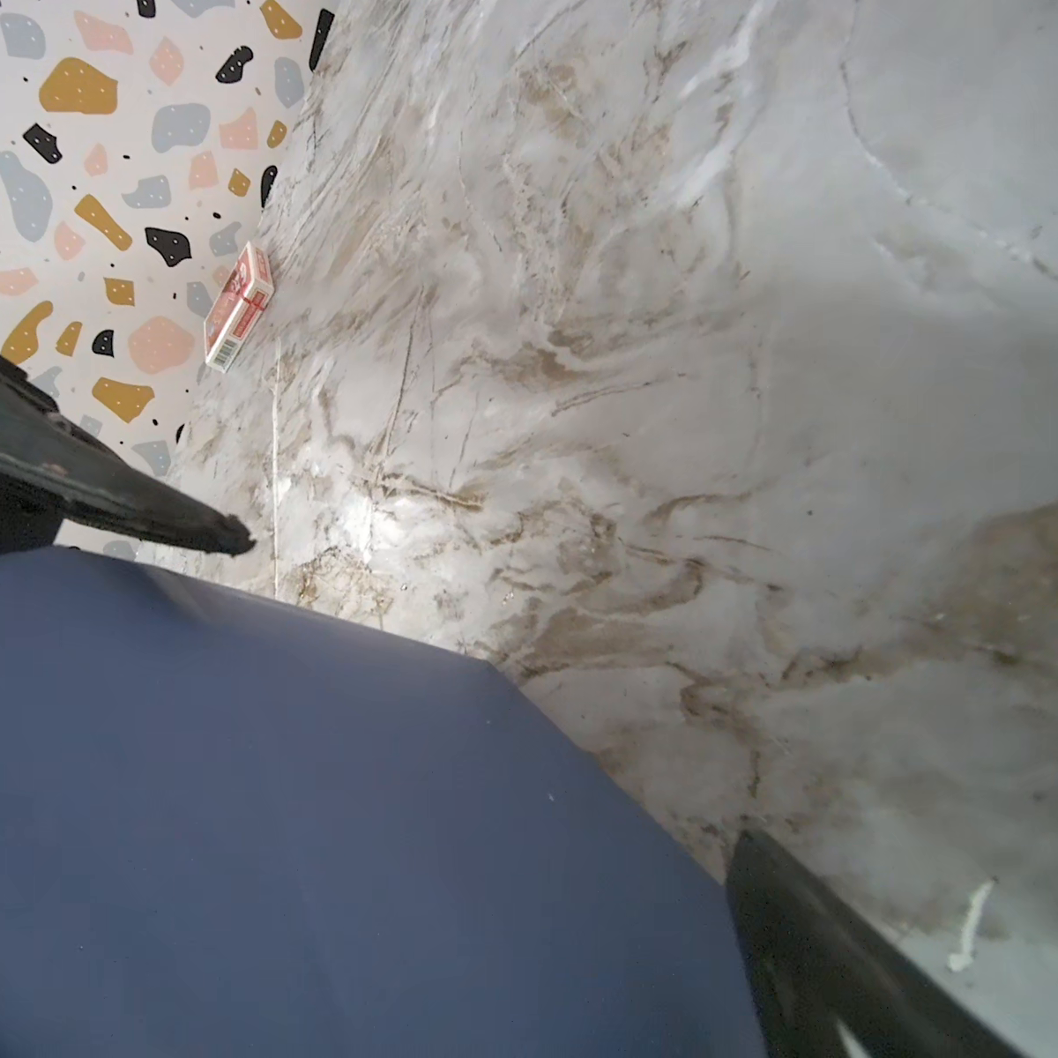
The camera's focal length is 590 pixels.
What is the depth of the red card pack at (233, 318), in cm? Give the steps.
Physical size: about 10.0 cm
Edges: (209, 365), (267, 256)
Size in pixels = sqrt((267 - 209)^2 + (365 - 256)^2) = 123 px
Distance = focal length * physical size / size in pixels = 590 * 10.0 / 123 = 48.0 cm
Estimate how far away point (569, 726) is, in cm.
19.5
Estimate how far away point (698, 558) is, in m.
0.178
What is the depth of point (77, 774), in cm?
7.0
